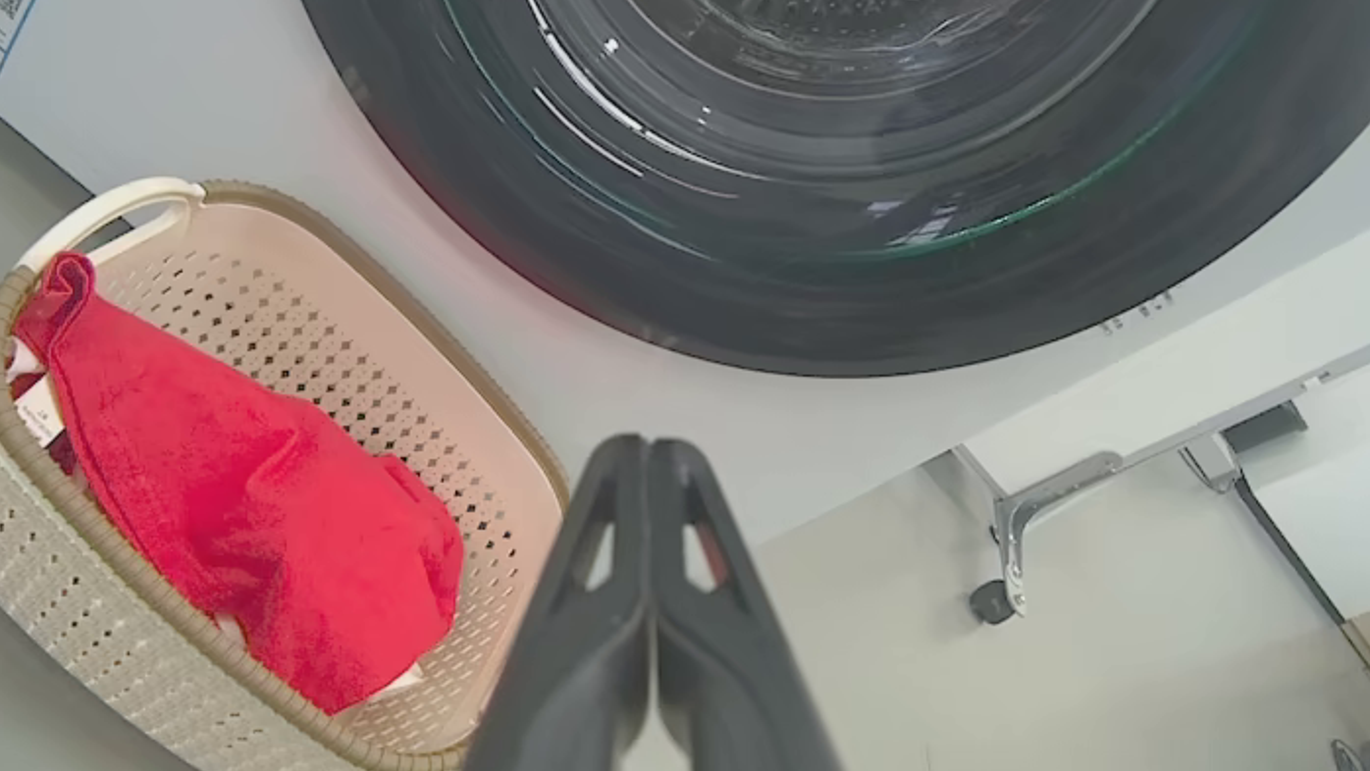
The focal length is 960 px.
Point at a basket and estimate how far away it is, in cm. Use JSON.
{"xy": [234, 269], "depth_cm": 53.7}
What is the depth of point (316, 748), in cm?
39.8
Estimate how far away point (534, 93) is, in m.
0.464
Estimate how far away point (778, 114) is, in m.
0.478
